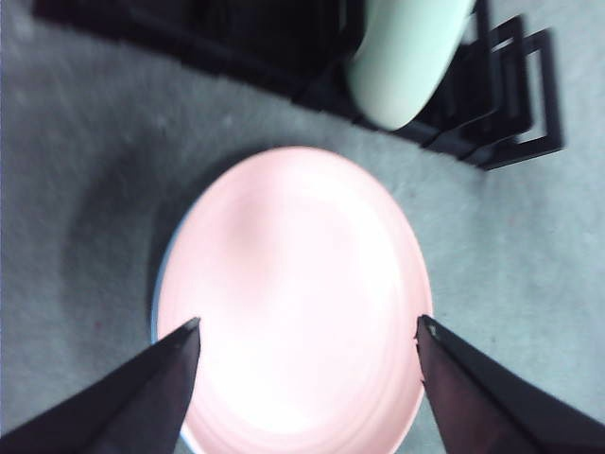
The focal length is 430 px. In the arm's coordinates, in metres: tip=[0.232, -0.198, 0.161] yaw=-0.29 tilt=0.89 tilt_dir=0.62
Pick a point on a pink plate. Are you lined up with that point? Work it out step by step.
Pink plate: pixel (295, 259)
Going straight down, the gripper lands at: (155, 346)
Gap right in the picture ≈ 0.082 m
Gap up in the picture ≈ 0.056 m
Picture right, in the arm's axes = (cos(yaw), sin(yaw)) = (cos(-0.29), sin(-0.29)) = (0.958, -0.286)
Picture up, in the arm's axes = (-sin(yaw), cos(yaw)) = (0.286, 0.958)
Move = gap right × picture right + gap up × picture up = 0.082 × (0.958, -0.286) + 0.056 × (0.286, 0.958) = (0.095, 0.030) m
New position = tip + move = (0.232, -0.198) + (0.095, 0.030) = (0.327, -0.168) m
Length of the move = √(0.095² + 0.030²) = 0.100 m
Lined up (within 0.02 m)? 0.100 ≥ 0.02, so no
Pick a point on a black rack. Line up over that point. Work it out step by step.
Black rack: pixel (288, 47)
Going straight down, the gripper lands at: (155, 346)
Gap right in the picture ≈ 0.063 m
Gap up in the picture ≈ 0.201 m
Picture right, in the arm's axes = (cos(yaw), sin(yaw)) = (cos(-0.29), sin(-0.29)) = (0.958, -0.286)
Picture up, in the arm's axes = (-sin(yaw), cos(yaw)) = (0.286, 0.958)
Move = gap right × picture right + gap up × picture up = 0.063 × (0.958, -0.286) + 0.201 × (0.286, 0.958) = (0.118, 0.175) m
New position = tip + move = (0.232, -0.198) + (0.118, 0.175) = (0.350, -0.023) m
Length of the move = √(0.118² + 0.175²) = 0.211 m
Lined up before the move (within 0.02 m)? 0.211 ≥ 0.02, so no
